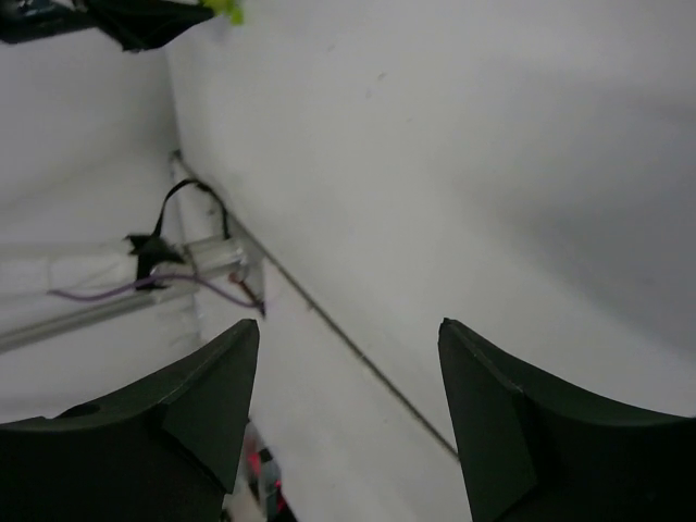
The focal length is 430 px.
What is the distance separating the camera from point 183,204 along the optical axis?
0.891 meters

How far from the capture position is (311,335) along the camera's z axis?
56.1cm

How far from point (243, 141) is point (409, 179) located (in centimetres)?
32.3

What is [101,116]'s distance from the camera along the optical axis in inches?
31.43

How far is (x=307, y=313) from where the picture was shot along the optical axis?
55.1 centimetres

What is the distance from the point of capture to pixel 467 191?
0.291 m

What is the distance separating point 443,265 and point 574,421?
0.896 ft

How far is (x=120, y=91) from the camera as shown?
0.793 m

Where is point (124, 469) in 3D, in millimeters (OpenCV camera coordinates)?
(-34, 29, 61)

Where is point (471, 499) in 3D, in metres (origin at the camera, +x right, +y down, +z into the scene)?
(0.030, 0.062, 0.112)

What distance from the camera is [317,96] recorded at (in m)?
0.402

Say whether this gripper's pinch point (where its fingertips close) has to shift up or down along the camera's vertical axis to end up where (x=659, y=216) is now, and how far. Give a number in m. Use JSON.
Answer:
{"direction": "up", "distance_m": 0.045}

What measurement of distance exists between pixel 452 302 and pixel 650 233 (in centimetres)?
15.1

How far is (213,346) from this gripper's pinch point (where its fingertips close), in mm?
49

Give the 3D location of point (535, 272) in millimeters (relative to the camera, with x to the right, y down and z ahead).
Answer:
(112, 4, 265)

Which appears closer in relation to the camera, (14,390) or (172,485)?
(172,485)

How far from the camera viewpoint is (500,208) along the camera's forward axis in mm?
272

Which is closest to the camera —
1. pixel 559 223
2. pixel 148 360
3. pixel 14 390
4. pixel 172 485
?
pixel 172 485

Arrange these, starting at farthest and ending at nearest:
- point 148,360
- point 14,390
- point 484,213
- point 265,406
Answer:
1. point 148,360
2. point 14,390
3. point 265,406
4. point 484,213

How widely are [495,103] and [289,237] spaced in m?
0.336

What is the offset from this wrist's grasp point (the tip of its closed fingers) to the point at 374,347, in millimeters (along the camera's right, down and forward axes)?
(22, 63, 301)

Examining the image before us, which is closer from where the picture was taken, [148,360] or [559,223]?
[559,223]

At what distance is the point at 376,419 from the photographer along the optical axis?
48.1 cm

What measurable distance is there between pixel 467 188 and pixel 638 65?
0.118 meters

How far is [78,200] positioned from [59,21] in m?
0.531

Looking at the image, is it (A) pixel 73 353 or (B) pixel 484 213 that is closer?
(B) pixel 484 213

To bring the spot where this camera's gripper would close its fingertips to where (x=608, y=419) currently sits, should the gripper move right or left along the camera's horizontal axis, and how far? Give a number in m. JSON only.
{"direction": "right", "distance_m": 0.040}
